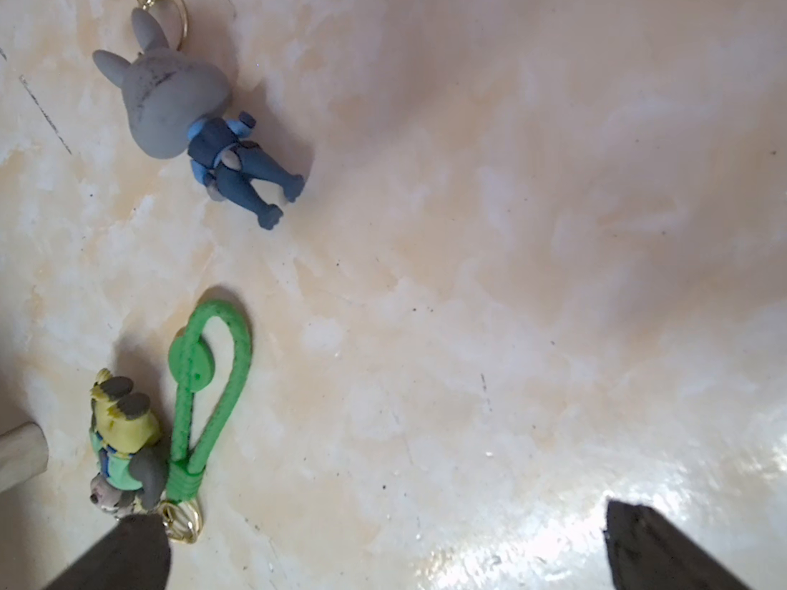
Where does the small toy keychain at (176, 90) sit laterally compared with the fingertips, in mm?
left by 65 mm

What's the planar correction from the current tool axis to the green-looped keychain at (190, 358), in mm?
left by 80 mm, then down by 28 mm

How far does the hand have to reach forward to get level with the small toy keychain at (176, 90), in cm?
9.2 cm

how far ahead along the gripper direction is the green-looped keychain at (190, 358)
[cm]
9.8 cm

